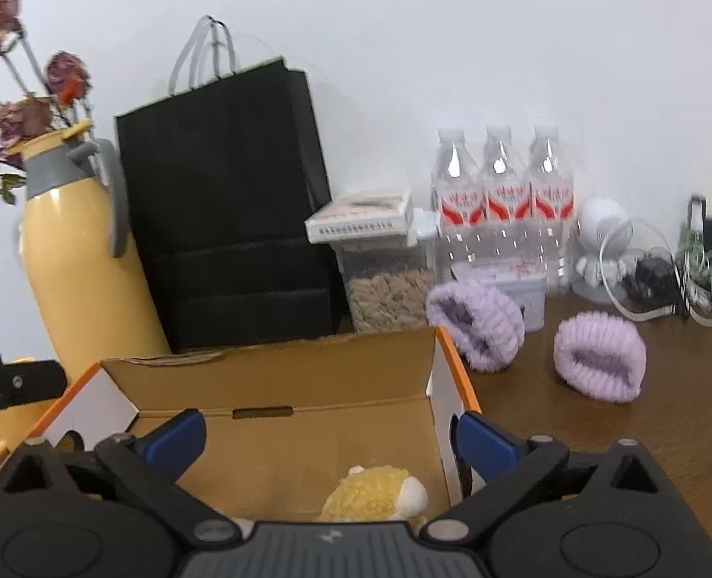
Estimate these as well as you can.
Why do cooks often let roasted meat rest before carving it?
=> Resting helps the meat hold on to its juices when it is cut.
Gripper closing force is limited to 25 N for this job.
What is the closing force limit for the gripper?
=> 25 N
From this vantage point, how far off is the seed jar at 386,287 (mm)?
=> 427mm
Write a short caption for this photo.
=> A gripper reaches toward an open box on a cluttered table.
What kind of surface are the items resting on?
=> A brown tabletop
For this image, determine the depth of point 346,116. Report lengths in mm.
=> 488mm
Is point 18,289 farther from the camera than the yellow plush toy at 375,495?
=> Yes
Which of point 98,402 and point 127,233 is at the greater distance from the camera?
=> Point 127,233
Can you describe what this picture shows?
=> A robot gripper faces an open cardboard box with a fuzzy yellow and white item inside, with a yellow jug, a black paper bag, plastic bottles and fluffy purple bands around it.
